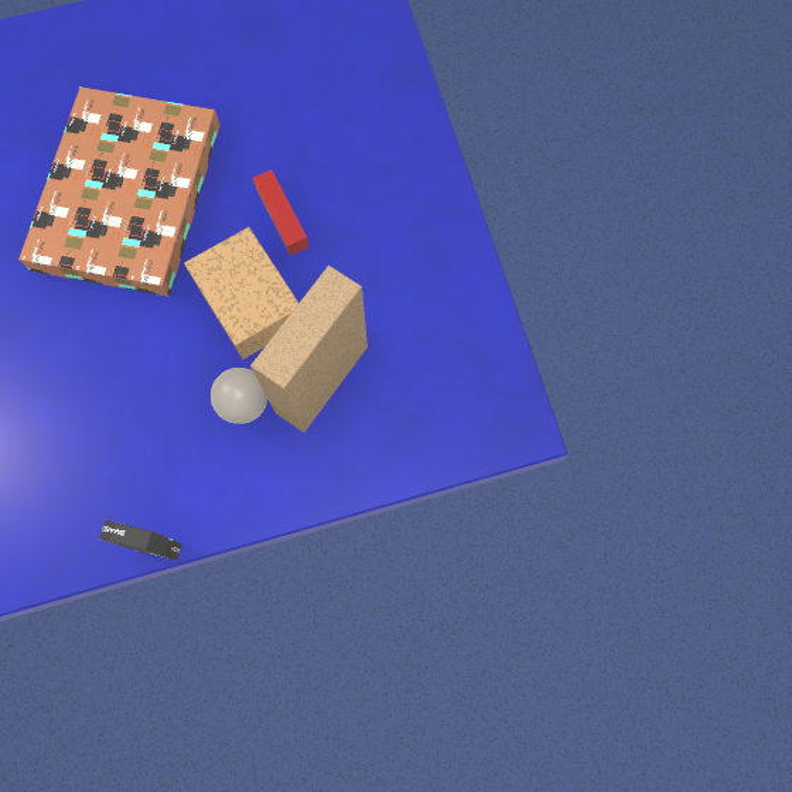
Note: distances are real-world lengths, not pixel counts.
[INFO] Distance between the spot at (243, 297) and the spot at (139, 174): 6.5 inches
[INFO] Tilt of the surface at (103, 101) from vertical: 90 deg
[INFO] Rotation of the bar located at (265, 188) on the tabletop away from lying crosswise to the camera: 63 deg
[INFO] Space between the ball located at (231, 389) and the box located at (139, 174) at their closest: 4.0 inches
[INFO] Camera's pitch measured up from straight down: 16 deg
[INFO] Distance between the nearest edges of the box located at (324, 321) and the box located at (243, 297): 1.1 inches
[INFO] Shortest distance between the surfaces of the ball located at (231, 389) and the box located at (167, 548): 4.2 inches
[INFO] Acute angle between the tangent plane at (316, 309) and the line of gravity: 90 deg
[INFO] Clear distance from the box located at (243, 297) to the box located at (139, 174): 0.7 inches
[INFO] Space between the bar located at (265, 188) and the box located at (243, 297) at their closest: 0.9 inches
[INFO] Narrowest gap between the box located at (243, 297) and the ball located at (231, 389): 0.7 inches
